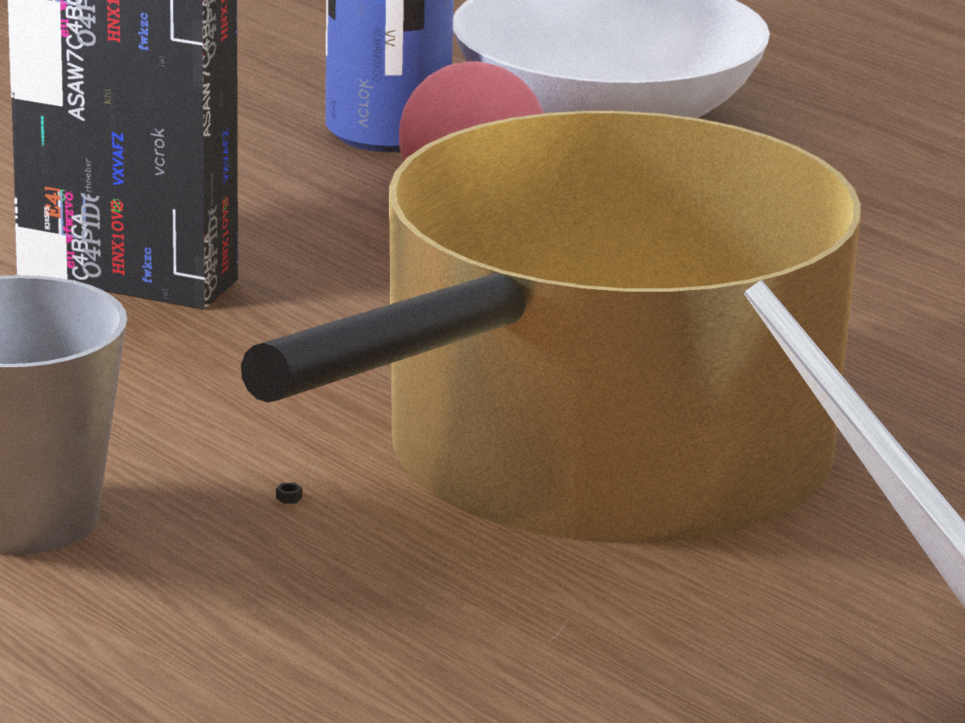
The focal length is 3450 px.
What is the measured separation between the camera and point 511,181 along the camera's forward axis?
1.550 meters

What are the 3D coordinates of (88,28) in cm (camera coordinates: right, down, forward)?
(-18.1, -15.3, 158.3)

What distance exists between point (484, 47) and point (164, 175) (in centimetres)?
33.0

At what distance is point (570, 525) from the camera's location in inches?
56.01

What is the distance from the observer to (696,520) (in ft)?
4.673

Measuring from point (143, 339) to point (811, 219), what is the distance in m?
0.315

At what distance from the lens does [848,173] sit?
180.0 cm

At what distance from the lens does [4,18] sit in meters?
1.980

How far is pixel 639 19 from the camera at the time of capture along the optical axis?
6.312ft

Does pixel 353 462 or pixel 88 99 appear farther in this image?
pixel 88 99

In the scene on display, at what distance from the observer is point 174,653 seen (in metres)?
1.332

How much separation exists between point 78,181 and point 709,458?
0.371m

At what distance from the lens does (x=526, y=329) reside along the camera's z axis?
4.561ft

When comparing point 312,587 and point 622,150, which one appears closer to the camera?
point 312,587

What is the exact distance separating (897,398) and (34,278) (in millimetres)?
397

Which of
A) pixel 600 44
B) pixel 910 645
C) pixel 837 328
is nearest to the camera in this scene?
pixel 910 645

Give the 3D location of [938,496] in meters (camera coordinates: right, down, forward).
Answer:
(0.142, 0.042, 1.079)
